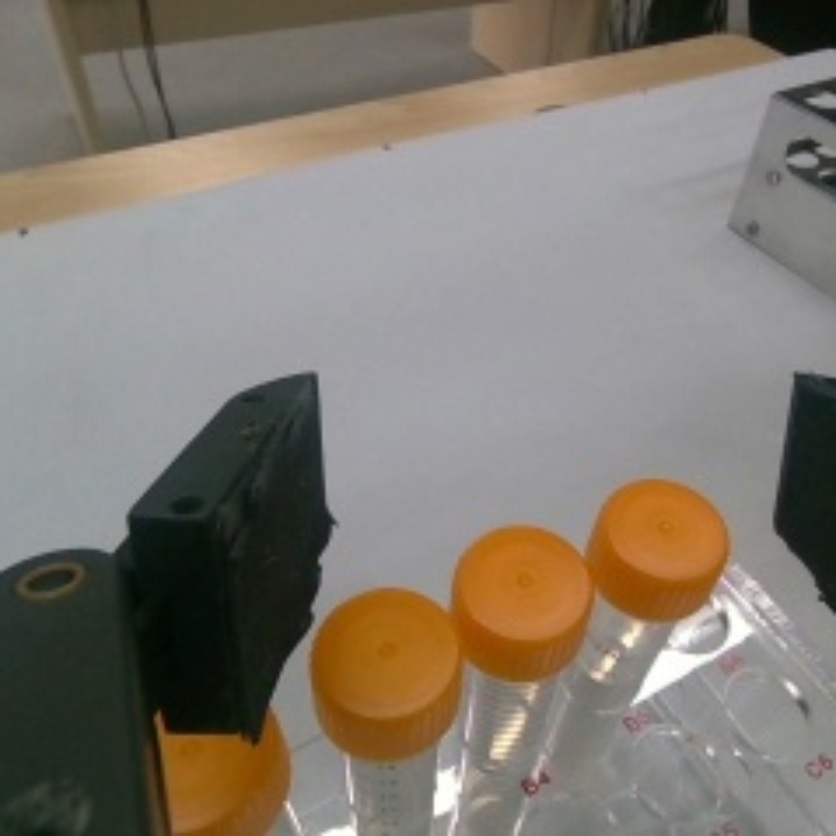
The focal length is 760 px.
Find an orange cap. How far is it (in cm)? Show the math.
Location: (386, 648)
Opposite edges: (386, 589), (386, 760)
Apparent span = 760 - 589 = 171 px
Physical span ~ 2.2 cm
Distance from the camera = focal length * physical span / apparent span = 760 * 2.2 / 171 = 9.8 cm
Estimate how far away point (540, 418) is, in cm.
29.8
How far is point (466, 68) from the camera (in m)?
2.200
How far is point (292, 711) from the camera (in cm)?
21.2
